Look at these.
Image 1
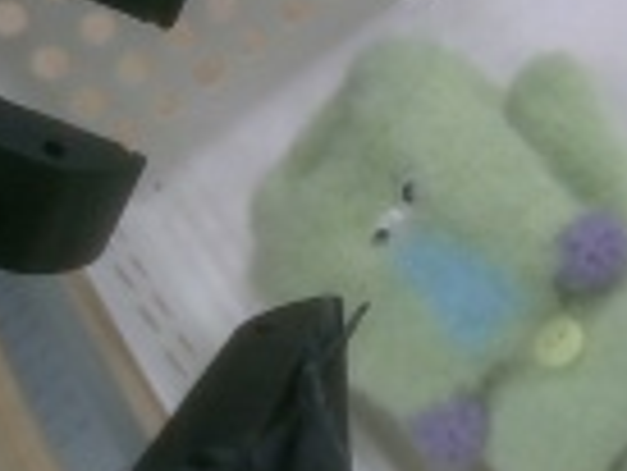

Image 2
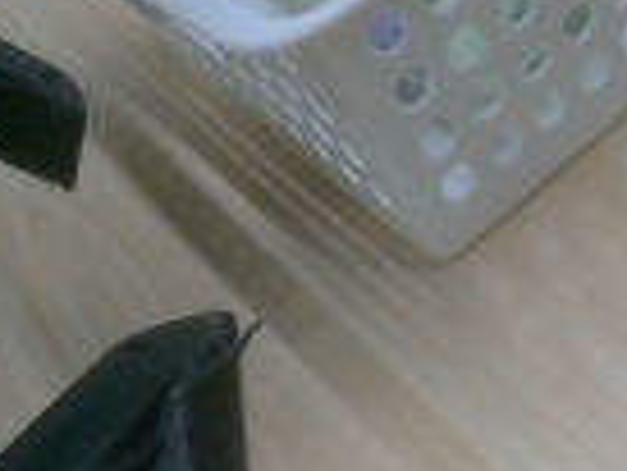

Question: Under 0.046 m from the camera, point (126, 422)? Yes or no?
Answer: no

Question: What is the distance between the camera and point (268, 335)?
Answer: Around 0.269 m.

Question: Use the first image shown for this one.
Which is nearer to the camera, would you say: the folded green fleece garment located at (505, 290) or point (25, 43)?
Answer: I'd say the folded green fleece garment located at (505, 290).

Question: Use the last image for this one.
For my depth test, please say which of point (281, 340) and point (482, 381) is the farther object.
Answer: Point (281, 340), it's more distant.

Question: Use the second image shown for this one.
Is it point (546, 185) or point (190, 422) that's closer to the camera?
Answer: point (190, 422)

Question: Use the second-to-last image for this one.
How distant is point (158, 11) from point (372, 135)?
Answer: My estimate is 0.048 m.

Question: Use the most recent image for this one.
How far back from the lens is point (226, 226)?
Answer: Close to 0.307 m.

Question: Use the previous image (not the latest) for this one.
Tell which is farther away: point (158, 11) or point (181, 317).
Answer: point (181, 317)

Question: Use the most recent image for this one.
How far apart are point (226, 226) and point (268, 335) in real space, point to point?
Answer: roughly 0.049 m

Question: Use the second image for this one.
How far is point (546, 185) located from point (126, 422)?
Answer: Somewhere around 0.195 m.

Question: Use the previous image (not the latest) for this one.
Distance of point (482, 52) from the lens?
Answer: I'd say 0.285 m.

